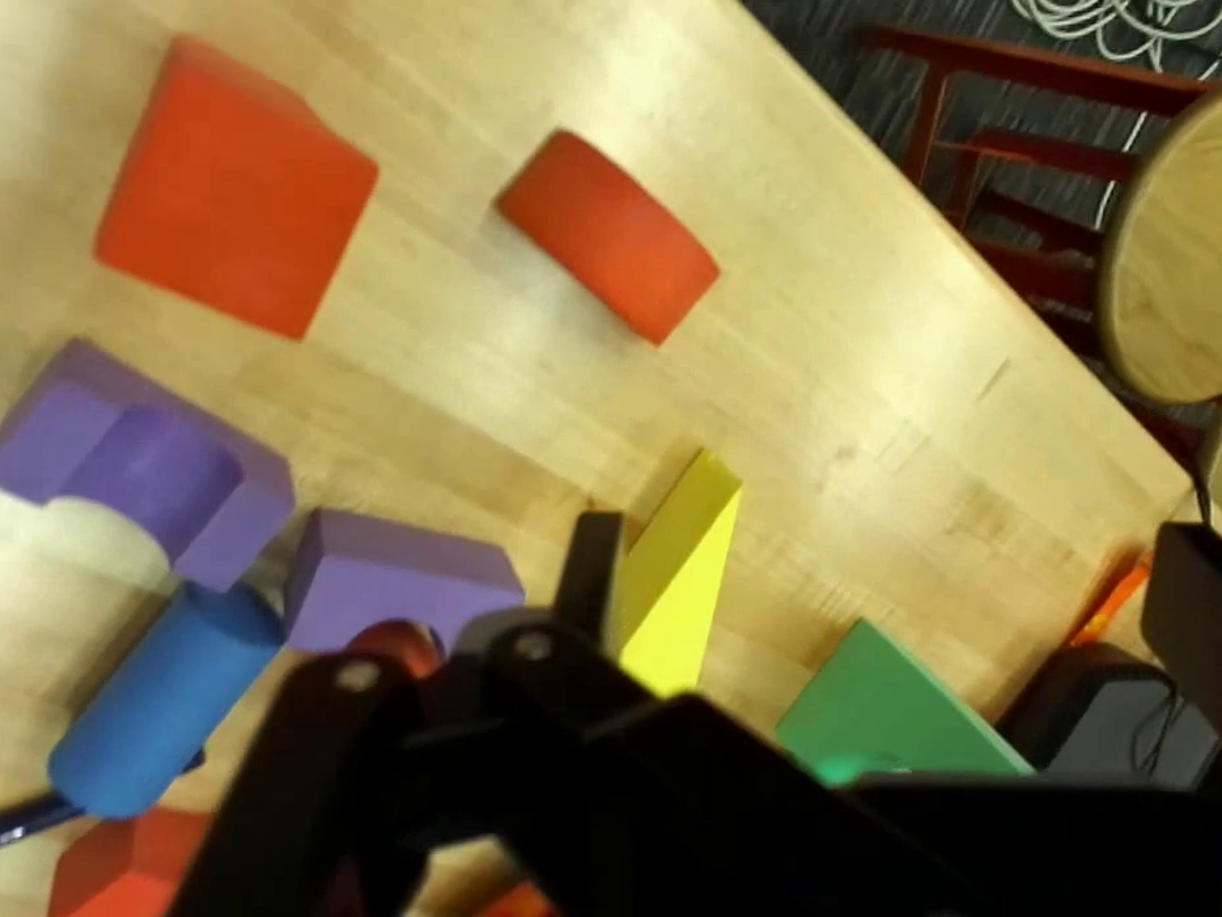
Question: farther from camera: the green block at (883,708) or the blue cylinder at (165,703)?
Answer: The green block.

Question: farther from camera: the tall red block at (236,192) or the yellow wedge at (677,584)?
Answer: The yellow wedge.

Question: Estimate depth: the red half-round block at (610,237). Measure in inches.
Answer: Roughly 12.5 in.

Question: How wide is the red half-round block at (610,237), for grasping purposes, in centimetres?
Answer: Roughly 3.7 cm.

